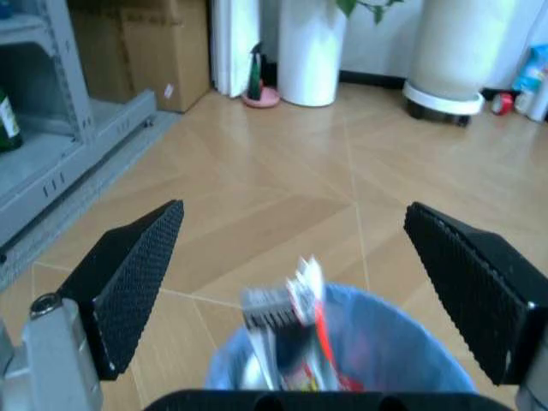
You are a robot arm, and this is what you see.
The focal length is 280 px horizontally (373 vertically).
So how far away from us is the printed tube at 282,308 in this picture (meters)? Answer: 0.200 meters or so.
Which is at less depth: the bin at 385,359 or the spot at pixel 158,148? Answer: The bin at 385,359, by the look of it.
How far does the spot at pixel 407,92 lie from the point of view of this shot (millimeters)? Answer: The camera is 1540 millimeters from the spot at pixel 407,92.
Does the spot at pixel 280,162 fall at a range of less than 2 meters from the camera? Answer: yes
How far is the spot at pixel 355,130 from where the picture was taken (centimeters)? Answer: It's roughly 134.1 centimeters from the lens.
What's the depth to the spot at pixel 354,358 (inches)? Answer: Depth: 13.1 inches.
